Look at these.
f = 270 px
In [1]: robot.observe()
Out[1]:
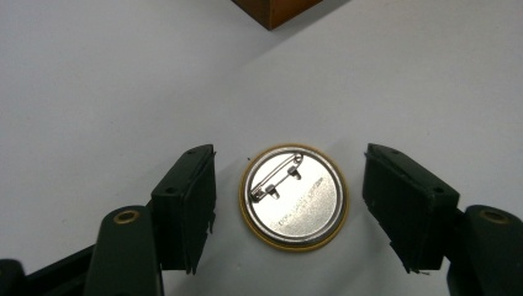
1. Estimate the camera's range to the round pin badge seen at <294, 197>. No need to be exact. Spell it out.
eleven centimetres
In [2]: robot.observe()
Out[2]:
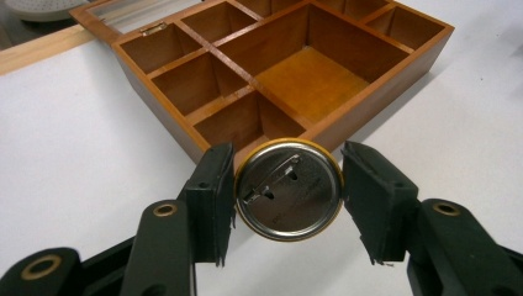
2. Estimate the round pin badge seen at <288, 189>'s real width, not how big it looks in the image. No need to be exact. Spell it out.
four centimetres
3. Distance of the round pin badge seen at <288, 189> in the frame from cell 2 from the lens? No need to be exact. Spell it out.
ten centimetres
